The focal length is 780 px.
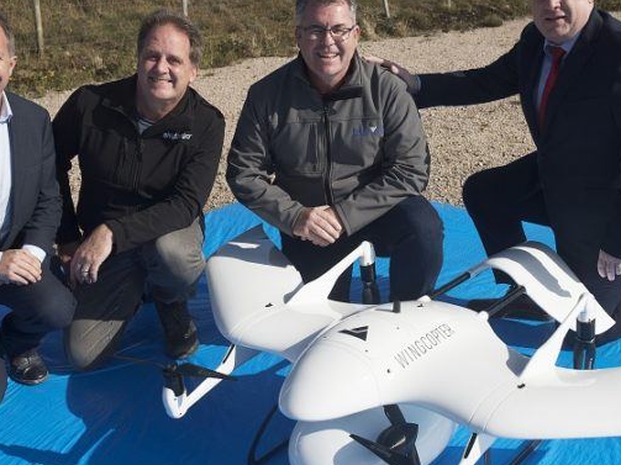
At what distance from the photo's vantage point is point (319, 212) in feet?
11.4

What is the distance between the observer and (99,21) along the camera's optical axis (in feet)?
48.5

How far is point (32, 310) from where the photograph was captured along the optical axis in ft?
11.5

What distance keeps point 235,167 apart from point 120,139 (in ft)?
1.76

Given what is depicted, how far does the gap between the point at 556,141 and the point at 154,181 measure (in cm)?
184

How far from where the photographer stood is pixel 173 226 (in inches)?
142

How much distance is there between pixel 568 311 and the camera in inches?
116

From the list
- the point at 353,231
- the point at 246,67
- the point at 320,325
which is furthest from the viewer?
the point at 246,67

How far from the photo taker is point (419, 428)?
2.70 m

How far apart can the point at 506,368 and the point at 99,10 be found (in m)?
14.6

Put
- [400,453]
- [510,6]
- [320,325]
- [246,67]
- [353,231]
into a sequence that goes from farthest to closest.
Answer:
[510,6] > [246,67] > [353,231] > [320,325] > [400,453]

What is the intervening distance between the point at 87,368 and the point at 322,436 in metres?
1.59

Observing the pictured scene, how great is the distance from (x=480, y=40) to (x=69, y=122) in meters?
11.3

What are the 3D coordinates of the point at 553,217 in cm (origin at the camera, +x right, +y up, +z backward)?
(115, 7, -368)

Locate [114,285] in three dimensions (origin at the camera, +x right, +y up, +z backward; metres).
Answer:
(-0.94, -0.26, -3.78)

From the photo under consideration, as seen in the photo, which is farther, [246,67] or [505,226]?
[246,67]

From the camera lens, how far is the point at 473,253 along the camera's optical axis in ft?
15.6

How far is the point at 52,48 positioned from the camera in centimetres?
1241

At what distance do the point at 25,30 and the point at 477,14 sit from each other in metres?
8.66

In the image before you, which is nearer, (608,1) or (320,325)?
(320,325)

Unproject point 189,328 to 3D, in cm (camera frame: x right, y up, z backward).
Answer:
(-59, -47, -386)

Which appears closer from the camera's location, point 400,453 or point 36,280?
point 400,453

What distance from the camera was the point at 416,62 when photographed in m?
12.0
